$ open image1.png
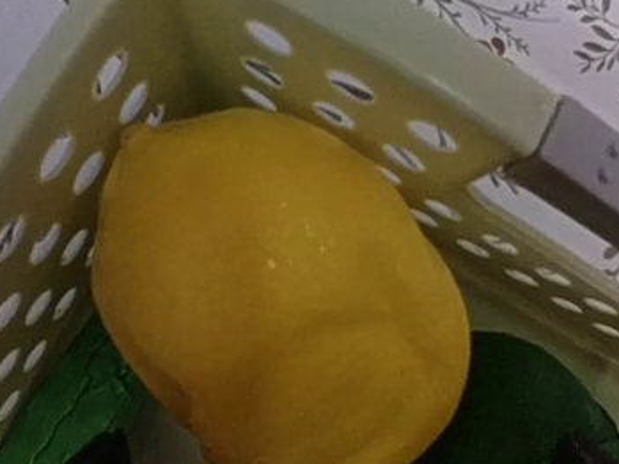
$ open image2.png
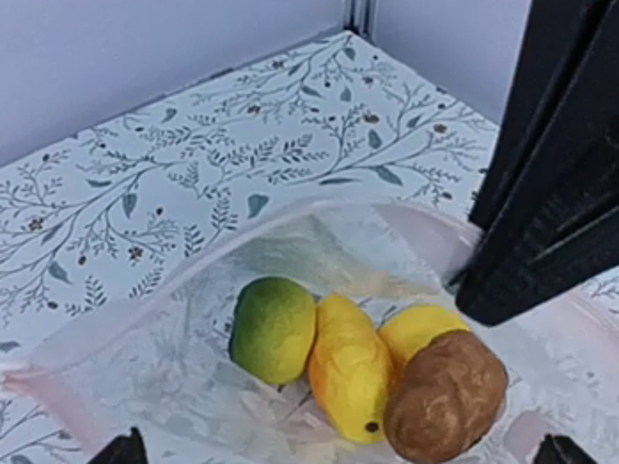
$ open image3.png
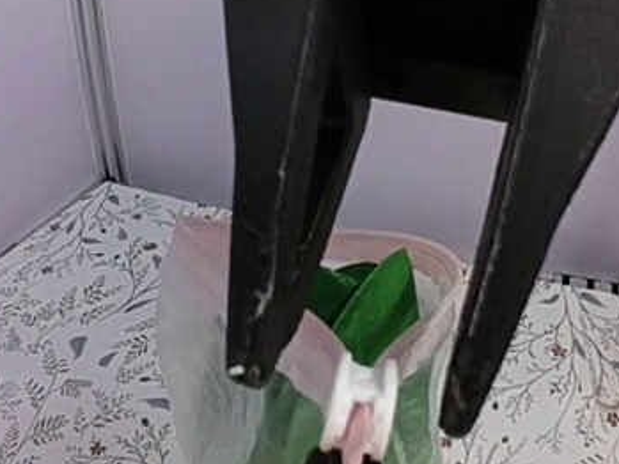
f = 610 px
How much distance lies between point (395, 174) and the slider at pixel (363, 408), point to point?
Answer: 62.4 cm
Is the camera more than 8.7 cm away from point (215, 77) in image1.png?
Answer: Yep
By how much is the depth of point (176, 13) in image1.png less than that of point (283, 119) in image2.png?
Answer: 54.0 cm
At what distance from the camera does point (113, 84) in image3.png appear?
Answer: 80.9 cm
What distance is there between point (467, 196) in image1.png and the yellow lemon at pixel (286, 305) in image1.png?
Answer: 4.0 cm
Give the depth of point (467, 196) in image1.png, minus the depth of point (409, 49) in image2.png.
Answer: -65.8 cm
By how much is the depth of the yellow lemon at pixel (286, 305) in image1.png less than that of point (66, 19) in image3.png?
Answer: 64.2 cm
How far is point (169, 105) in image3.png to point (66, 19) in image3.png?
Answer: 18.7 cm
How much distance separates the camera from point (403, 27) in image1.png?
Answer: 7.8 cm
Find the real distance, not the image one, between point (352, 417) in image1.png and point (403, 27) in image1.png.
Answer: 6.2 cm
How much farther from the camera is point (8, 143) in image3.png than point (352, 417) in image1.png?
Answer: 59.0 cm
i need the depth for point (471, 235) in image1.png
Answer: 12.5 cm
